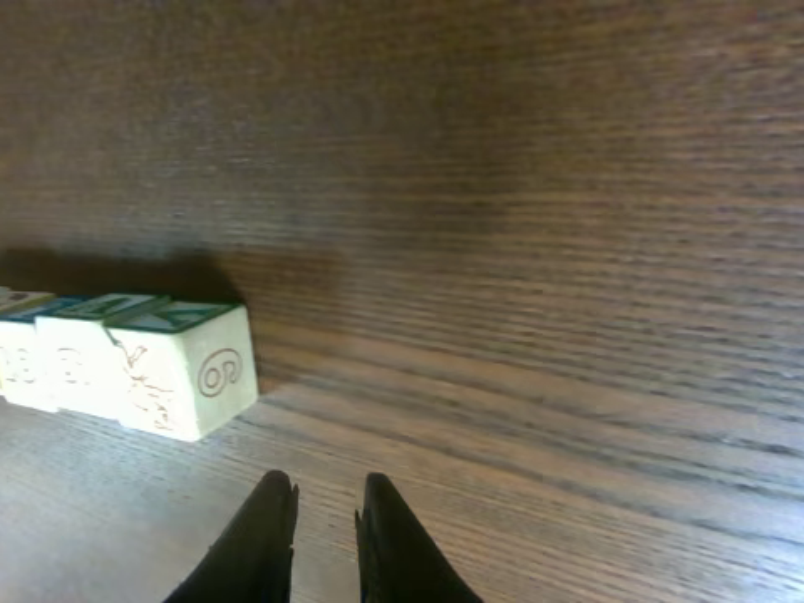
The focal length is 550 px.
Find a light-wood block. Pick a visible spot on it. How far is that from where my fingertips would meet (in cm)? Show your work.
Where the fingertips would meet: pixel (322, 500), depth ≈ 9.5 cm
Light-wood block: pixel (181, 345), depth ≈ 13.8 cm
Forward = object depth − fingertip depth = 13.8 − 9.5 = 4.3 cm
Right of the fingertips ≈ -3.6 cm
Down from the fingertips ≈ -2.3 cm
Distance = √(forward² + right² + down²) = √(4.3² + (-3.6)² + (-2.3)²) = 6.1 cm
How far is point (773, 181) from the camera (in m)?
0.09
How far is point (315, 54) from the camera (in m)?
0.13
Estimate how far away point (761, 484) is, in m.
0.11
